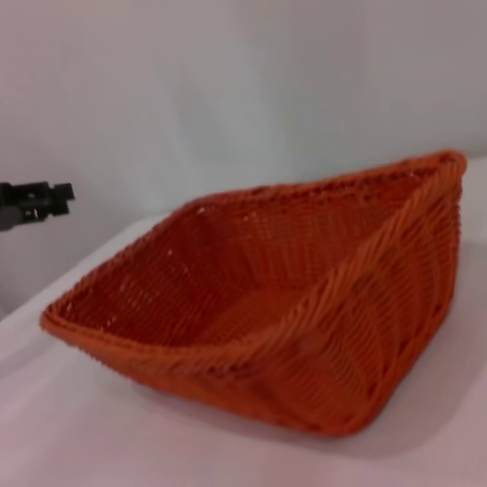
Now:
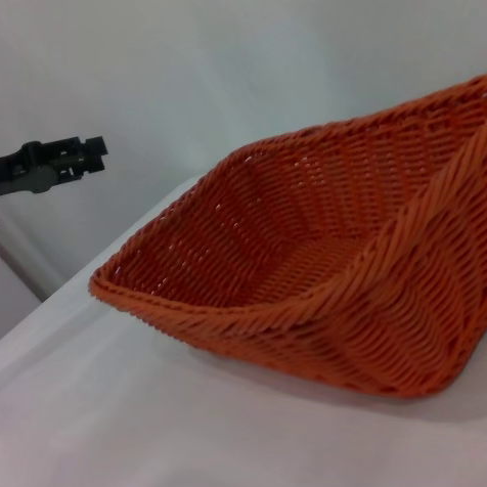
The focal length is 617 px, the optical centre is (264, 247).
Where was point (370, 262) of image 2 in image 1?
[303, 315]
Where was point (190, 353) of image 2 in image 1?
[134, 390]
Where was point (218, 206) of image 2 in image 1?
[170, 251]
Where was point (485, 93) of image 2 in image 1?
[412, 173]
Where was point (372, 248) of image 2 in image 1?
[305, 303]
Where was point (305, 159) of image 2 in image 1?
[254, 214]
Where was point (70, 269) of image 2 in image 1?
[10, 301]
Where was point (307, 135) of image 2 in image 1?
[257, 193]
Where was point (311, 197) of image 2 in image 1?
[258, 249]
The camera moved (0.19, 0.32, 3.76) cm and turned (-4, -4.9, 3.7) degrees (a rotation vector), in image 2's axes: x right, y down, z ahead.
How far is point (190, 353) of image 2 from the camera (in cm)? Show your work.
Match in image 1: (134, 390)
Lens distortion: small
With the camera's turn undone = (134, 390) rotated by (4, 4.9, -3.7) degrees = (197, 350)
Parallax in x = 197 − 190 = 7 px, too small to triangulate
Estimated depth ≈ 44.8 cm
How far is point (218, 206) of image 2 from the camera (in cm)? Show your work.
Match in image 1: (170, 251)
Lens distortion: small
With the camera's turn undone = (170, 251) rotated by (4, 4.9, -3.7) degrees = (222, 212)
Parallax in y = 212 − 206 = 6 px, too small to triangulate
Estimated depth ≈ 49.1 cm
